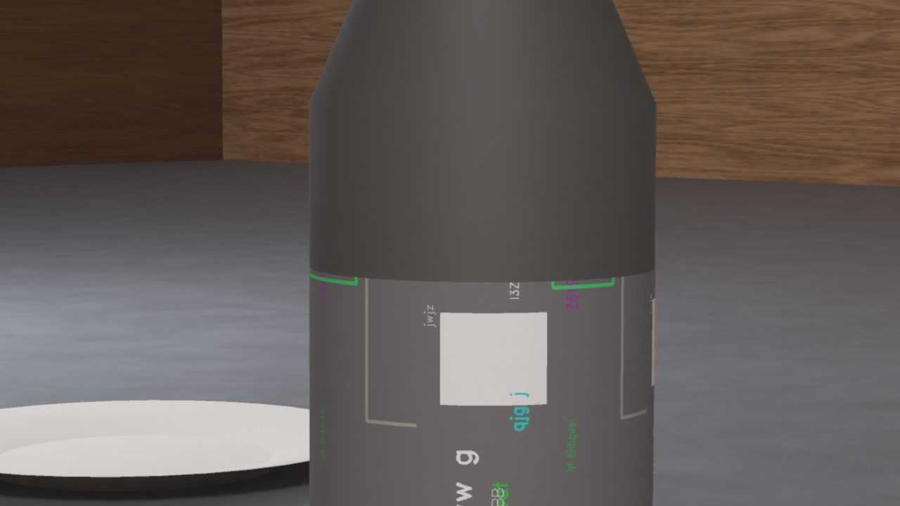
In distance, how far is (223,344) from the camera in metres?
1.620

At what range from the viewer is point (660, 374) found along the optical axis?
1462mm

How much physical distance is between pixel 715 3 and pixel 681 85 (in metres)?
0.168

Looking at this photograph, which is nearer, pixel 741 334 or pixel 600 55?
pixel 600 55

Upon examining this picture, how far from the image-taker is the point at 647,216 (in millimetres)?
486

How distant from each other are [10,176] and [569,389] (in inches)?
151.60

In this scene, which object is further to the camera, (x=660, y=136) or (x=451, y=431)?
(x=660, y=136)

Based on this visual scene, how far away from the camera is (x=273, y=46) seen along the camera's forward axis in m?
4.955

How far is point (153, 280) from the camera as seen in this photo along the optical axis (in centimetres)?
212.0

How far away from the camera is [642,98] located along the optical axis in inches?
18.98

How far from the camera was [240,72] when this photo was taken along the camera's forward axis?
16.507ft

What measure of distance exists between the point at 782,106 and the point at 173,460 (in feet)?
10.111

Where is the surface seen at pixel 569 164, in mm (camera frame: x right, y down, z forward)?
(24, -18, 466)

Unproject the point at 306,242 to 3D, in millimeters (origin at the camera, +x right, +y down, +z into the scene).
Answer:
(-165, -12, 2601)

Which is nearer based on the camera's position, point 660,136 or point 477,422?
point 477,422

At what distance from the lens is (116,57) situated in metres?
4.844

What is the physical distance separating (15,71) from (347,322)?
4281mm
